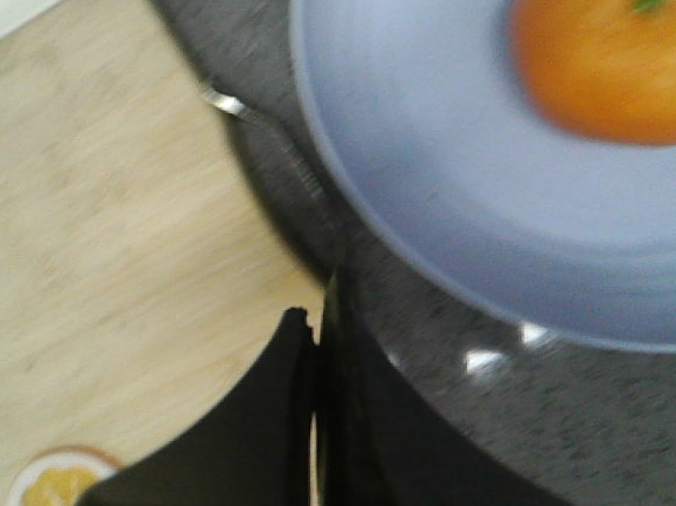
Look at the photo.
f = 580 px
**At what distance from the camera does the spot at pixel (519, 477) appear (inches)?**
2.7 inches

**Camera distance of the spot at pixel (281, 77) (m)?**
0.237 meters

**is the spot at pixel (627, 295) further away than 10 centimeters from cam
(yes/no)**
Yes

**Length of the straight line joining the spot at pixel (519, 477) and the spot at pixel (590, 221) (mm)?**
171 millimeters

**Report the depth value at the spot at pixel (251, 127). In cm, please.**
23.2 centimeters

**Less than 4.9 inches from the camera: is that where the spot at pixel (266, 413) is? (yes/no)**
Yes

